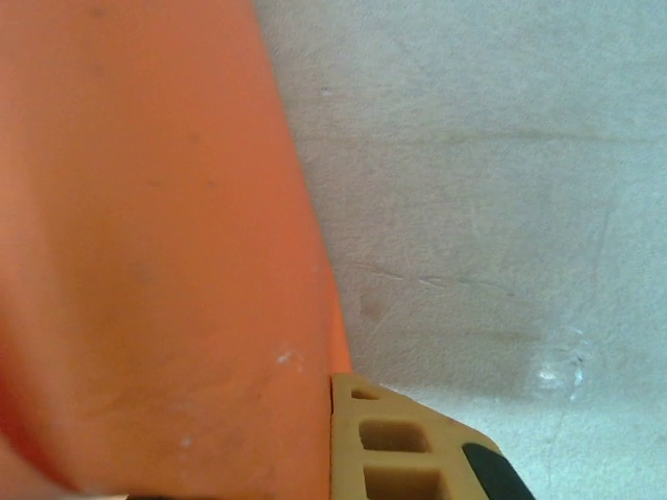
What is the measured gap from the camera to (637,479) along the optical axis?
3.69 inches

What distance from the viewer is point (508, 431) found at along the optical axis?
0.323 ft

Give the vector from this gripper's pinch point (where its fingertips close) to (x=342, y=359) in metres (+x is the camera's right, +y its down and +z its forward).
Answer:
(0.002, -0.006, 0.007)

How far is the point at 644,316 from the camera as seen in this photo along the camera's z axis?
0.085 metres

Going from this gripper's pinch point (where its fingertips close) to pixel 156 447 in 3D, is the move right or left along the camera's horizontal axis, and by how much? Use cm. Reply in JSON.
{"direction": "left", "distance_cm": 2.2}

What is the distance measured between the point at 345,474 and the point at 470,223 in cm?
5.7

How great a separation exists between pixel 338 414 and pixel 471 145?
6.0 cm

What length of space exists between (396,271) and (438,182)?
2.2cm

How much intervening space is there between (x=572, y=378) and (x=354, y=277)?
0.054 m

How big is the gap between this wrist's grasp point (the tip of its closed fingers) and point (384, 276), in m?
0.030

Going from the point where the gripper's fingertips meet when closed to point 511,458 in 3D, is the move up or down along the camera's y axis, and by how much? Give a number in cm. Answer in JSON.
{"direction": "down", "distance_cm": 1.8}

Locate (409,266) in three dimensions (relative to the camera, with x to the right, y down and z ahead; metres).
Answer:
(0.018, 0.004, 0.095)

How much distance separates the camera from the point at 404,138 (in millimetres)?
89

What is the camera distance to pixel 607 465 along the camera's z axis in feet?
0.310

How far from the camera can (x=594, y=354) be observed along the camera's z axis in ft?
0.294

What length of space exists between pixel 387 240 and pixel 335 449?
0.047 m

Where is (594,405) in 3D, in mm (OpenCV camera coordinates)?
(60, 36, 92)

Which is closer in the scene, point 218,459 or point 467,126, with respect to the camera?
point 218,459

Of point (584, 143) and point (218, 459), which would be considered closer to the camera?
point (218, 459)

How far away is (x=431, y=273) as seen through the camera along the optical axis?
0.309ft

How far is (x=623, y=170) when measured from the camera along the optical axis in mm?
80

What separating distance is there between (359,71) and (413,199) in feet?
0.098

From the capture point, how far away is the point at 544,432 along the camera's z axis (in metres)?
0.096

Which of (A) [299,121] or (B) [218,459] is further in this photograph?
(A) [299,121]

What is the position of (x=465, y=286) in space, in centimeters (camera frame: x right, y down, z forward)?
(3.0, 0.9, 9.3)
